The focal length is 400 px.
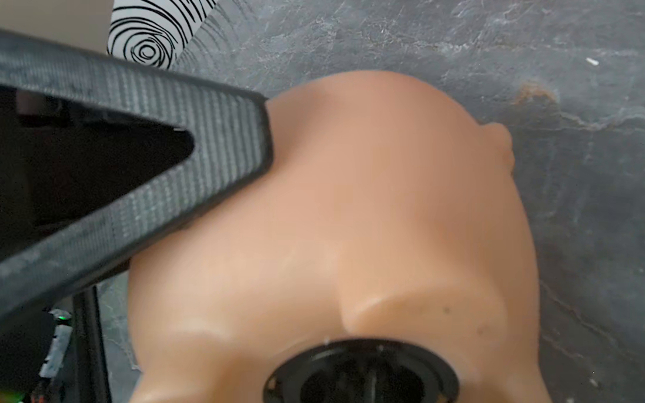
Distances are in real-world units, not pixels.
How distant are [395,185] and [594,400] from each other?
0.301 feet

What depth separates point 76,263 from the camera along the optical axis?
85 millimetres

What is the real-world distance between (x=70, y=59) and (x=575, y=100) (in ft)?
0.548

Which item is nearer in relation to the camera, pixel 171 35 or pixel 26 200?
pixel 26 200

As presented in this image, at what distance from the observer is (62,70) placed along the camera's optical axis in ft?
0.265

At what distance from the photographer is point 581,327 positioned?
12.1 centimetres

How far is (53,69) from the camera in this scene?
0.081 metres

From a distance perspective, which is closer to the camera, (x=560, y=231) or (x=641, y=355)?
(x=641, y=355)

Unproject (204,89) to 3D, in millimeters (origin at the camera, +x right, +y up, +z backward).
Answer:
(-23, 21, -80)

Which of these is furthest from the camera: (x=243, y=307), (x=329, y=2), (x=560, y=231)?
(x=329, y=2)

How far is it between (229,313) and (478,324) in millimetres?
48

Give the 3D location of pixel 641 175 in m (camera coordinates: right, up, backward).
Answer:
(0.108, 0.008, -0.124)

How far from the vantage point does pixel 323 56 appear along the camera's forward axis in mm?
290

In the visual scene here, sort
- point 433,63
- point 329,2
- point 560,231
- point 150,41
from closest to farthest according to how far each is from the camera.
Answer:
1. point 560,231
2. point 433,63
3. point 329,2
4. point 150,41

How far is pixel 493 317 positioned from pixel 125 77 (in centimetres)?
8.5

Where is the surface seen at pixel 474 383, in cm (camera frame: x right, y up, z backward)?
(3.3, -3.6, -8.6)

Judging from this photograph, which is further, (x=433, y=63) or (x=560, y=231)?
(x=433, y=63)

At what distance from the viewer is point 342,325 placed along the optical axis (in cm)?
8.0

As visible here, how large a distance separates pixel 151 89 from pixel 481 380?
0.089m

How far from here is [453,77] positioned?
0.646 feet

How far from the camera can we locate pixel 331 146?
0.086 meters

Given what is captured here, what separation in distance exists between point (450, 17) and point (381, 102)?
158 millimetres

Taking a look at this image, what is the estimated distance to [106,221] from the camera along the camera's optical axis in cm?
8.5
